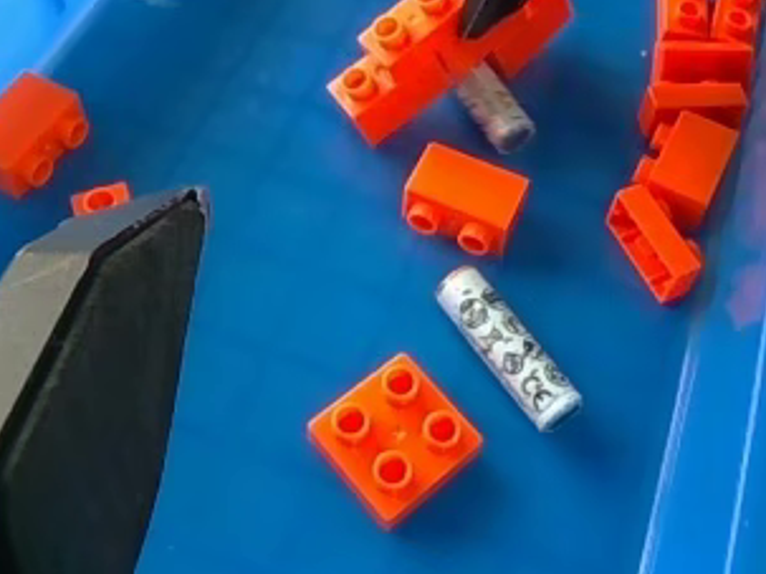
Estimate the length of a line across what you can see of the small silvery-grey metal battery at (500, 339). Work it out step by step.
Actual size ≈ 4.5 cm
Opposite edges: (450, 276), (564, 418)
Size in pixels = sqrt((564 - 450)^2 + (418 - 276)^2) = 182 px
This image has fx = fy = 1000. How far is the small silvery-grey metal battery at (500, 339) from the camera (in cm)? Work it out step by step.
Distance from the camera = focal length * actual size / size in pixels = 1000 * 4.5 / 182 = 24.7 cm
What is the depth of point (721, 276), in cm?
25.6
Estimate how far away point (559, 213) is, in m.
0.28
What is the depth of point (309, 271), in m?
0.26
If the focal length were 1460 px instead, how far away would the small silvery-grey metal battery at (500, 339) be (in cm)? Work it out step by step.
Distance from the camera = focal length * actual size / size in pixels = 1460 * 4.5 / 182 = 36.1 cm
